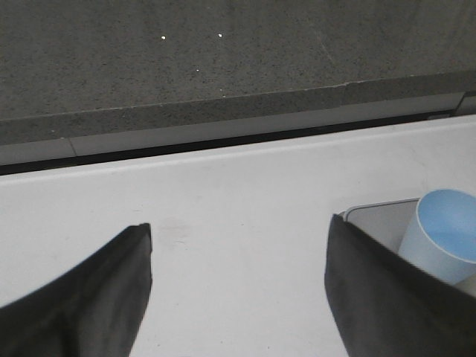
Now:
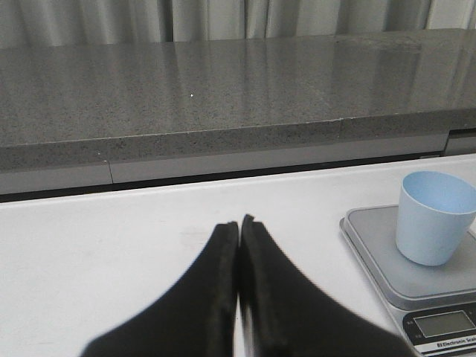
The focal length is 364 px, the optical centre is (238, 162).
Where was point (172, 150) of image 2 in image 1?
[143, 124]
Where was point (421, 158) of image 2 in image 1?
[429, 118]
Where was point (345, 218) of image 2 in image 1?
[342, 219]
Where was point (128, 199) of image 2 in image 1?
[95, 180]
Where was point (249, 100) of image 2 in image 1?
[236, 47]
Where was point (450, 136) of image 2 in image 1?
[466, 95]
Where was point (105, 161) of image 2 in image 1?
[62, 138]
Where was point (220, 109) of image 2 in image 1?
[200, 64]
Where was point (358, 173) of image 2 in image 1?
[358, 141]
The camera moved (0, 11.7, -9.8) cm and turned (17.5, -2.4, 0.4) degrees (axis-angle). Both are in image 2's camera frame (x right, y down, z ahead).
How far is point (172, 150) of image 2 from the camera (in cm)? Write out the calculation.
Same point in image 1: (143, 124)
Lens distortion: small
Corrected for the turn = (143, 124) rotated by (-17.5, 2.4, -0.4) degrees = (158, 237)
Parallax in y = 237 - 150 = 87 px
Pixels from centre = 237 - 162 = 75 px
Depth = (focal length * move down - pixels from centre * move ahead) / parallax = (364 * 11.7 - 75 * (-9.8)) / 87 = (4258.8 - (-735)) / 87 = 4993.8 / 87 = 57.4 cm
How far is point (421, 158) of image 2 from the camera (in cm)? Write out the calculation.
Same point in image 1: (429, 118)
Lens distortion: small
Corrected for the turn = (429, 118) rotated by (-17.5, 2.4, -0.4) degrees = (451, 229)
Parallax in y = 229 - 158 = 71 px
Pixels from centre = 229 - 162 = 67 px
Depth = (focal length * move down - pixels from centre * move ahead) / parallax = (364 * 11.7 - 67 * (-9.8)) / 71 = (4258.8 - (-656.6)) / 71 = 4915.4 / 71 = 69.2 cm
